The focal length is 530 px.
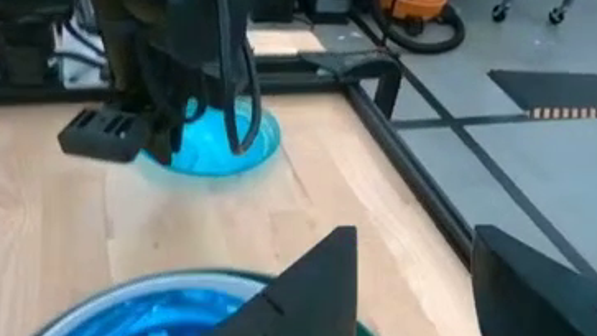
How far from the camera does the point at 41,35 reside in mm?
565

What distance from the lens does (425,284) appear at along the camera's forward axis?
46.7cm

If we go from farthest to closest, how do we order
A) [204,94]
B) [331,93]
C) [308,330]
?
[331,93], [204,94], [308,330]

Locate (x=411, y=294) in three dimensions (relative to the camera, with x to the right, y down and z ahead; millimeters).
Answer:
(99, 109, 455)

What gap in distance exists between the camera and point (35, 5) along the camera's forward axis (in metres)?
0.529

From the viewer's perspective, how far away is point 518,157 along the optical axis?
7.613 feet

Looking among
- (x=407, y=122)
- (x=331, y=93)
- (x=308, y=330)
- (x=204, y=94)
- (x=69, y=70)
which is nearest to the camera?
(x=308, y=330)

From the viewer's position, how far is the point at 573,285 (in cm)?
7.3

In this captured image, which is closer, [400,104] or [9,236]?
[9,236]

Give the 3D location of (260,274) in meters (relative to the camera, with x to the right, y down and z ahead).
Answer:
(-0.027, 0.080, 0.412)

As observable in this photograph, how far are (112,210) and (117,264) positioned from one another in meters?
0.063

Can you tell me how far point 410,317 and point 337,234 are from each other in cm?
36.1

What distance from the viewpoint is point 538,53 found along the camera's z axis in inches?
132.11

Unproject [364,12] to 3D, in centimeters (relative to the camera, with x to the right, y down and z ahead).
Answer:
(42.1, -97.8, 331.0)

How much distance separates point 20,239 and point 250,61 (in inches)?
9.13

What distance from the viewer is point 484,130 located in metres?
2.463

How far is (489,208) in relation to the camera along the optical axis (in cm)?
199.7

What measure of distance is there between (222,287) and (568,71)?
3.371m

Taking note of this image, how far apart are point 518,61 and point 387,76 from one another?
2840mm

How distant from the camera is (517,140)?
2436 millimetres

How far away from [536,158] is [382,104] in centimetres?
188.0

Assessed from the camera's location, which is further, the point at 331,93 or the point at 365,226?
the point at 331,93
